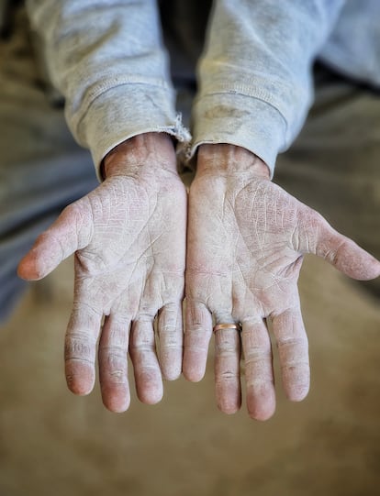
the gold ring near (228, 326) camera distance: 75.7 cm
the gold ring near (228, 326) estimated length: 2.1 cm
